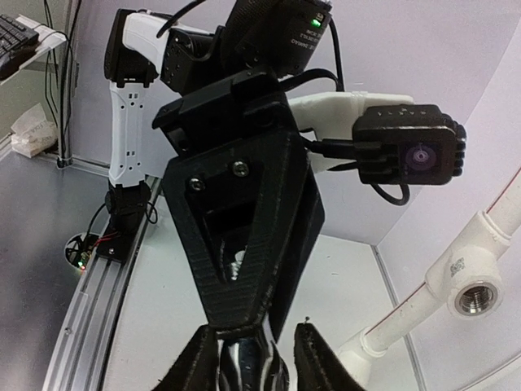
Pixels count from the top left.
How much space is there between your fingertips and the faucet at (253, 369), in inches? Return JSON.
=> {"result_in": 0.7}
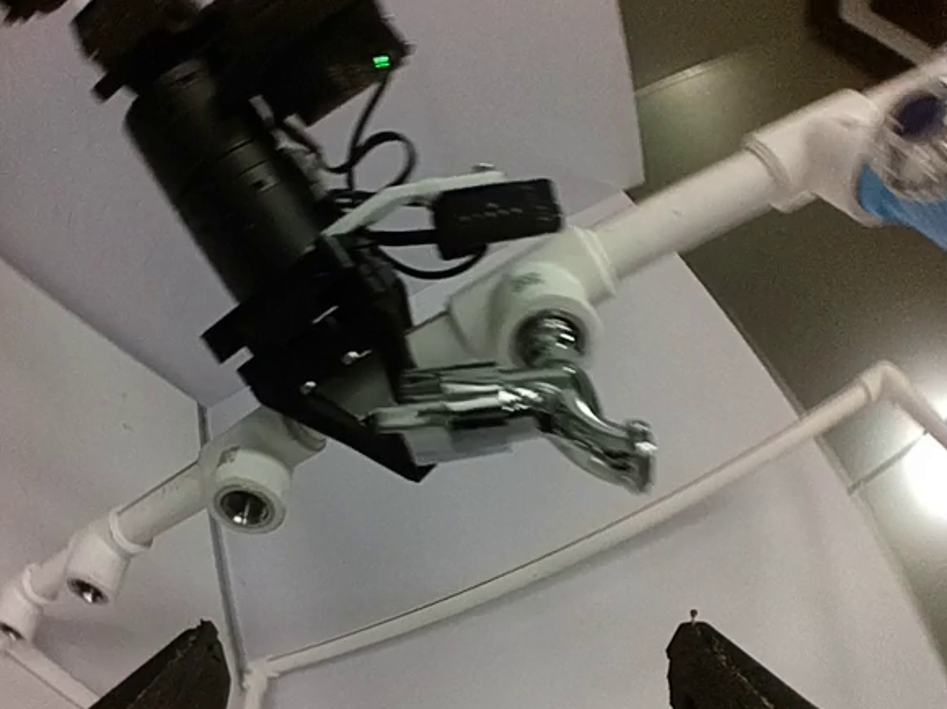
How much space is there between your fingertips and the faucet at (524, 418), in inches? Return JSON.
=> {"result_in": 3.2}
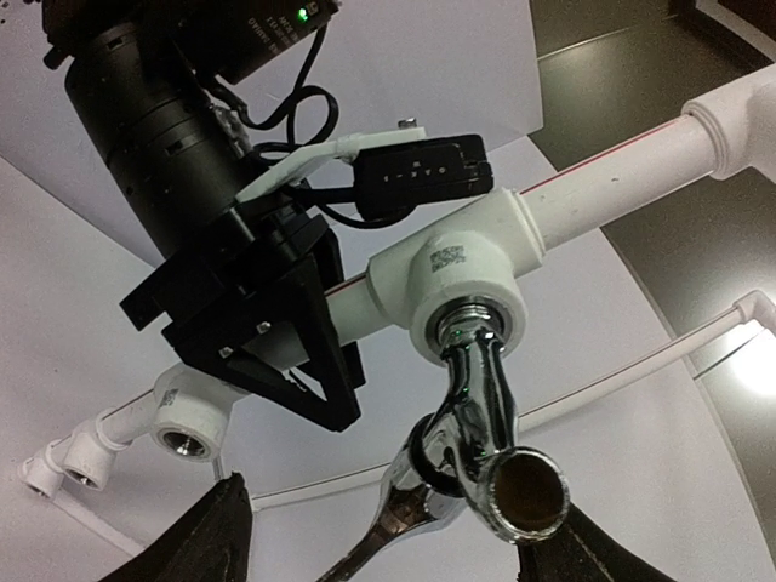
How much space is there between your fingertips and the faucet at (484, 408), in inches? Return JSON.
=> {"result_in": 1.3}
